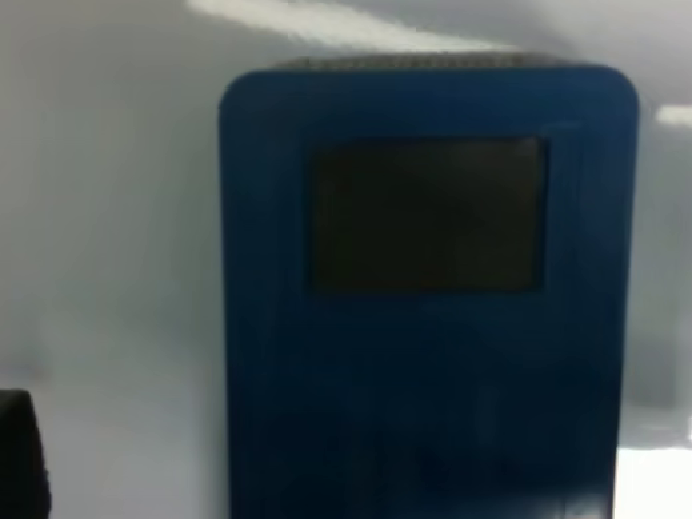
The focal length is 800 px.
Query: How far from the camera would you say the surface at x=11, y=474 is? No need to be exact.
Result: 11 cm
Query: Distance of the surface at x=40, y=296 from camera < 8 cm? Yes or no?
Result: No
Query: Can you tell how far the surface at x=402, y=366 is from the camera? No need to be exact.
Result: 11 cm
